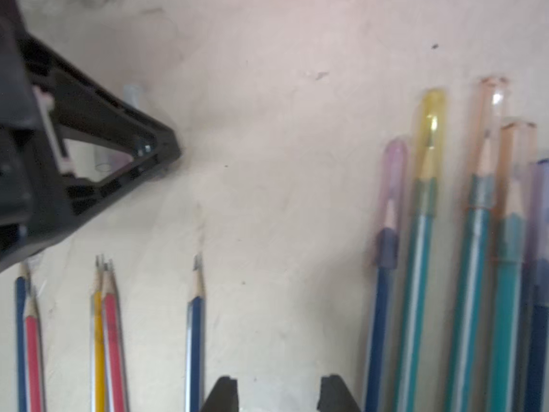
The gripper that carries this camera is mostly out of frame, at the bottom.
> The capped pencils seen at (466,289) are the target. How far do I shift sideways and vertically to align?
Right 2.6in, then up 0.6in
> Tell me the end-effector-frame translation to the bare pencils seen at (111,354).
Left 3.3in, then down 1.7in, then forward 2.1in
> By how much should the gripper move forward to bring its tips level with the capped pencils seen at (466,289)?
Roughly 1.2in
